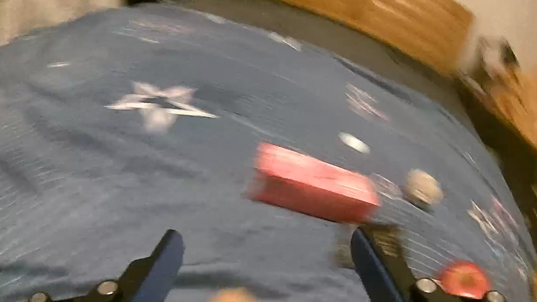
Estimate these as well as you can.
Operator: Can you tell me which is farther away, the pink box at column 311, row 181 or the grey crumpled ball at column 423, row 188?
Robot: The grey crumpled ball
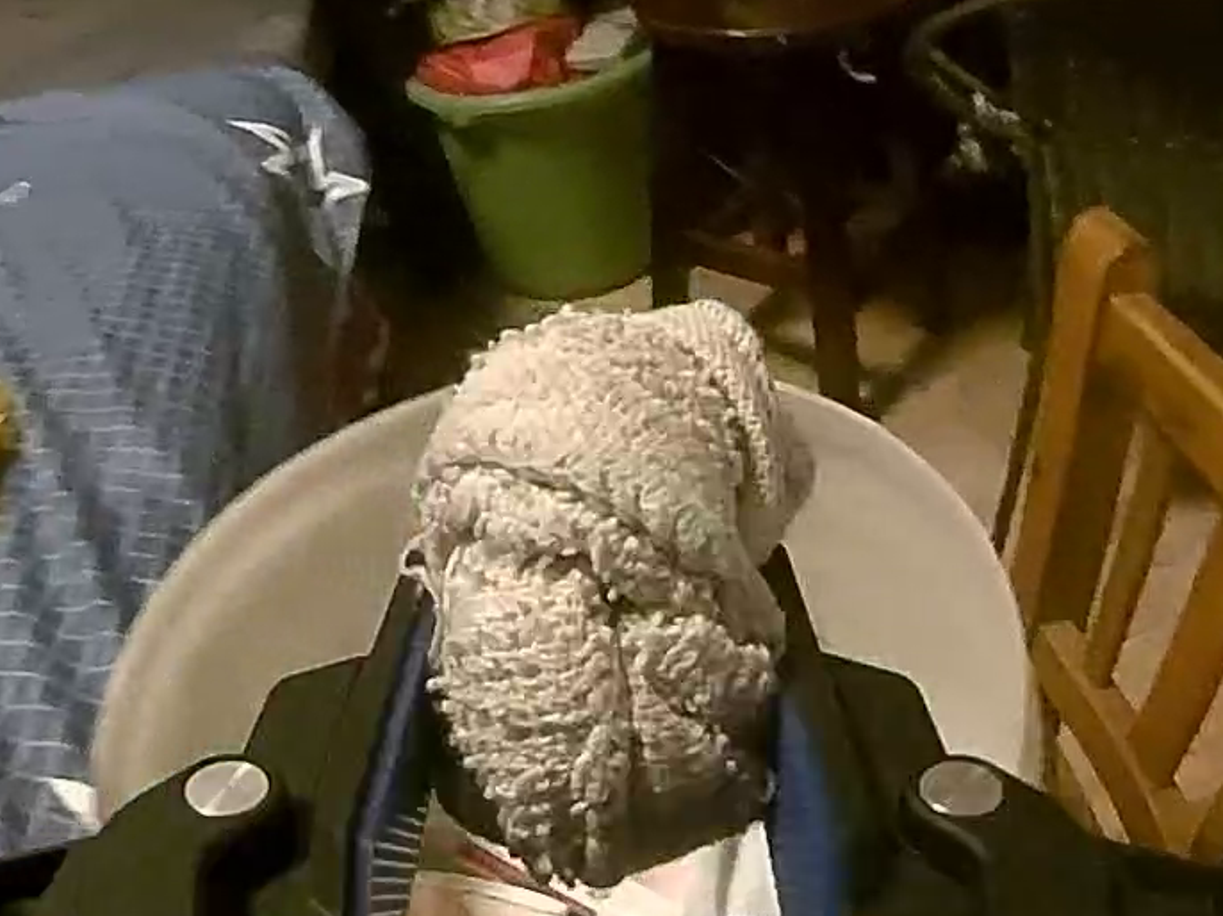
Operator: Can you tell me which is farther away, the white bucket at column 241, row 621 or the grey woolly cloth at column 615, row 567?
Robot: The white bucket
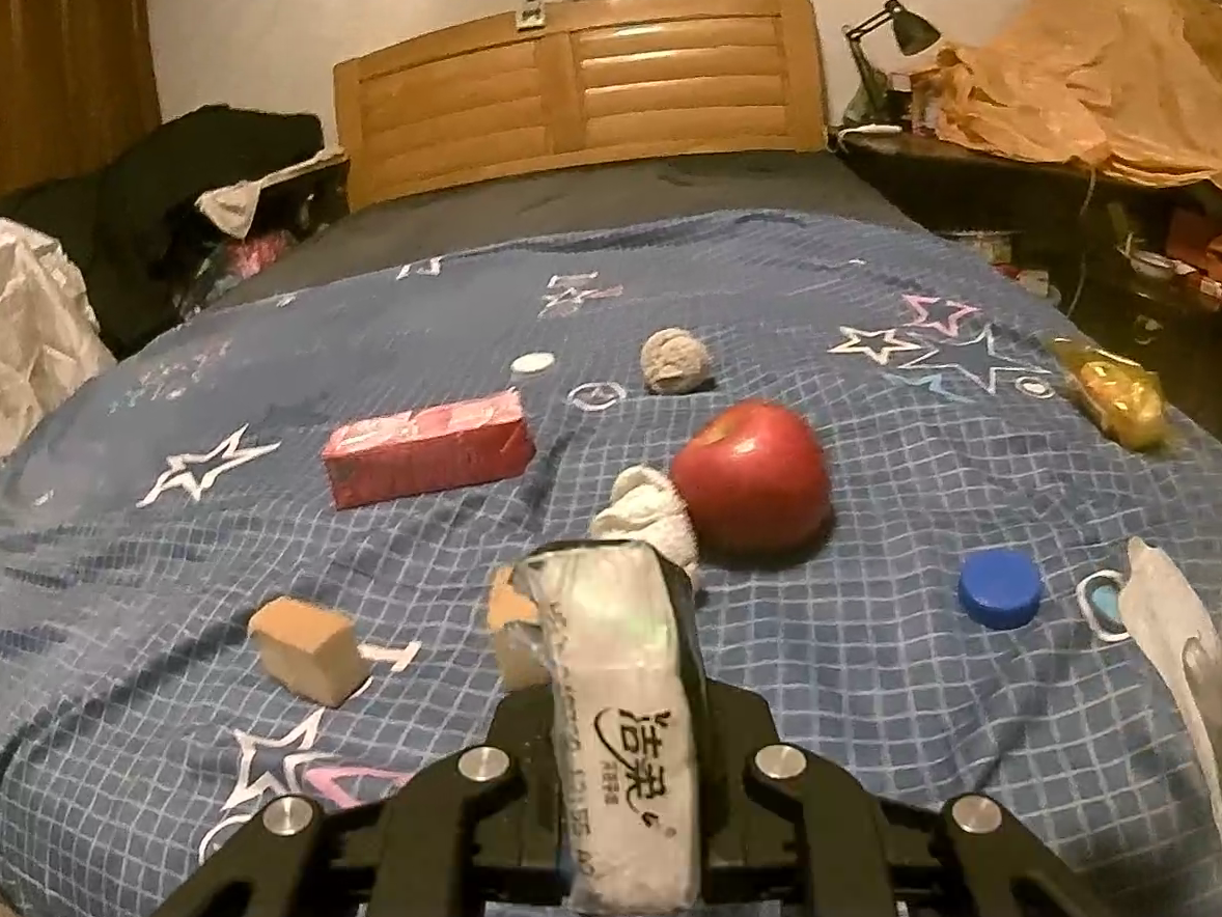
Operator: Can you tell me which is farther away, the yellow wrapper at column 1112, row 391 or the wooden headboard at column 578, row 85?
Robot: The wooden headboard
